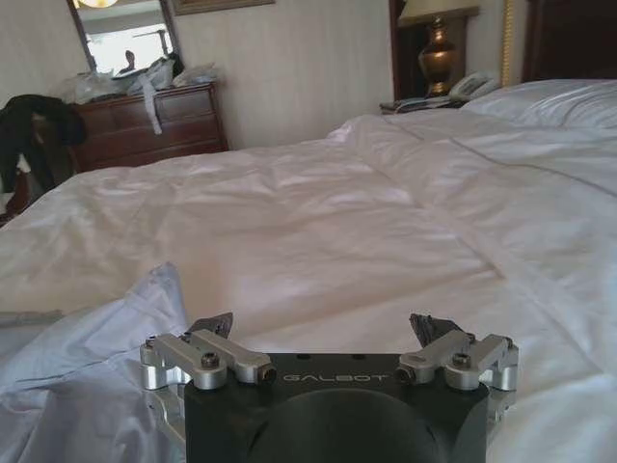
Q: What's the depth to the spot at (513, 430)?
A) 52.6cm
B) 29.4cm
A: B
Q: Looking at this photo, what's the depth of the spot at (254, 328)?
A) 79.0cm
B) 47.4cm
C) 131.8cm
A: B
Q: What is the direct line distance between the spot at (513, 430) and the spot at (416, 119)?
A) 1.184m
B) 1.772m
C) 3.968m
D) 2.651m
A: A
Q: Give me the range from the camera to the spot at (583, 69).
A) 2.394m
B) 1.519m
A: B
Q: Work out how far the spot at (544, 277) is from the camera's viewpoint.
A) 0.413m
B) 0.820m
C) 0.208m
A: A
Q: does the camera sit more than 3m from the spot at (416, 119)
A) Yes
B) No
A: B
